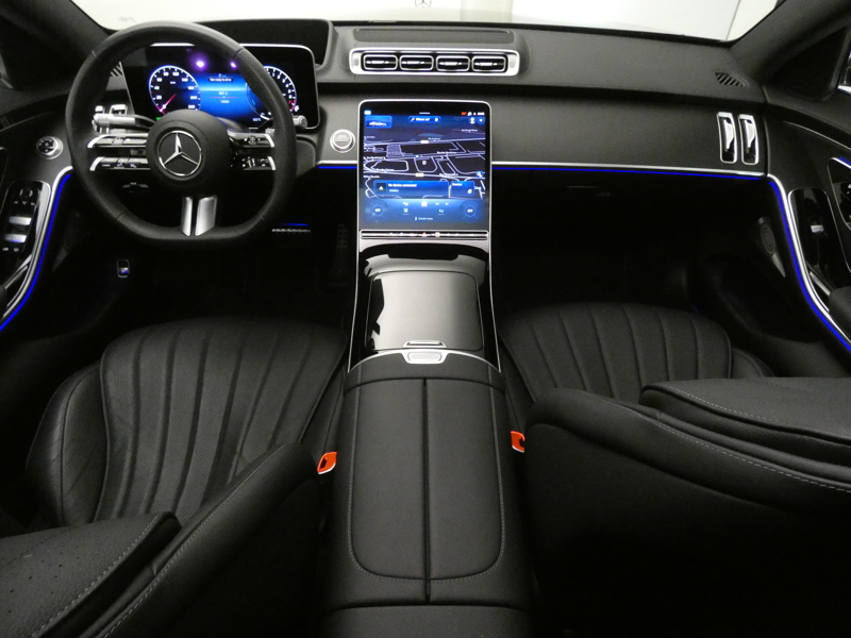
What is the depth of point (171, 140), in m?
0.771
